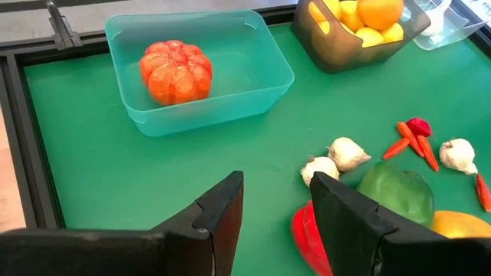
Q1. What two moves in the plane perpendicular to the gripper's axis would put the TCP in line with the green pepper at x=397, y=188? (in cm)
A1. The alignment correction needed for the green pepper at x=397, y=188 in the gripper's own frame is 14.5 centimeters to the right and 7.8 centimeters down.

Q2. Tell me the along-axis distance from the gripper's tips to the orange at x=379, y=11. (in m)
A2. Around 0.334 meters forward.

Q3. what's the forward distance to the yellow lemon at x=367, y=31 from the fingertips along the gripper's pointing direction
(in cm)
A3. Still 34.0 centimeters.

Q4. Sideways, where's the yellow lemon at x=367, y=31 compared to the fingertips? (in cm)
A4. Roughly 18.2 centimeters to the right for the yellow lemon at x=367, y=31.

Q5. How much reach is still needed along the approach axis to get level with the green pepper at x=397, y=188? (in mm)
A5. Estimated 127 millimeters.

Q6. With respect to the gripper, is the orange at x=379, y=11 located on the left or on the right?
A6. Confirmed: right.

